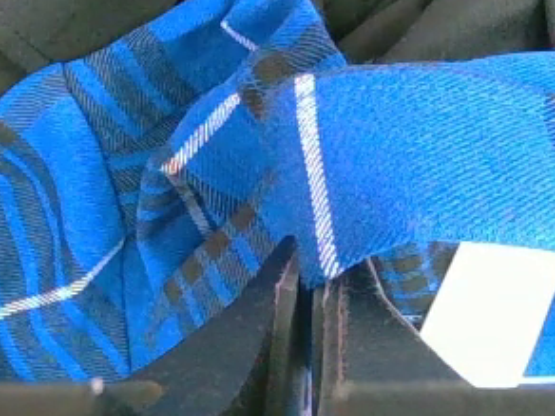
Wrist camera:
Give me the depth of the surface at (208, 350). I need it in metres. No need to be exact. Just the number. 0.09
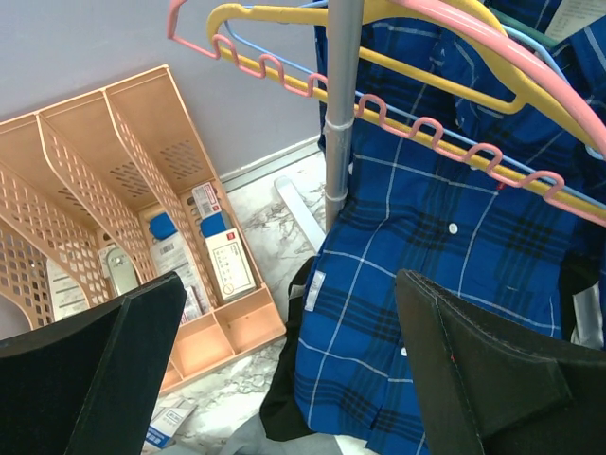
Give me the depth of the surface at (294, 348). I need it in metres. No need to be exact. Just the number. 0.53
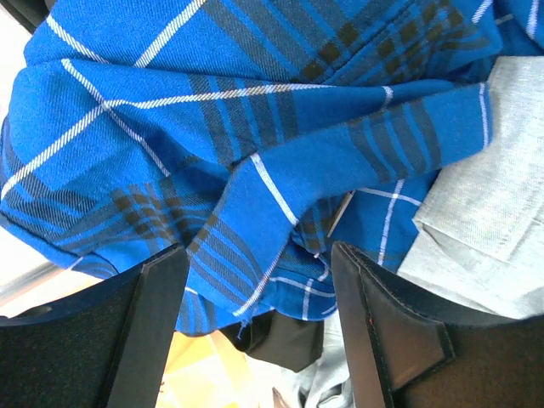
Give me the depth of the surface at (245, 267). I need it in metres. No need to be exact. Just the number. 0.17
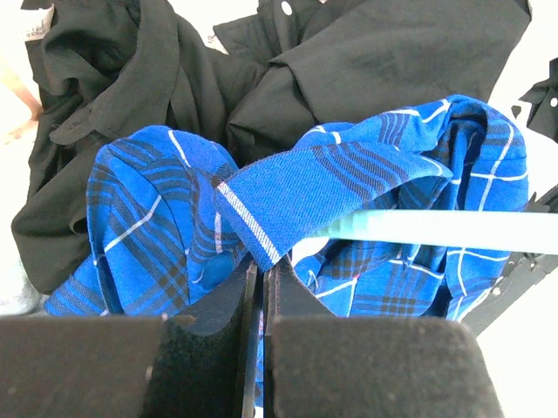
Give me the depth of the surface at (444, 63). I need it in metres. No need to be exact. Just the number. 0.29
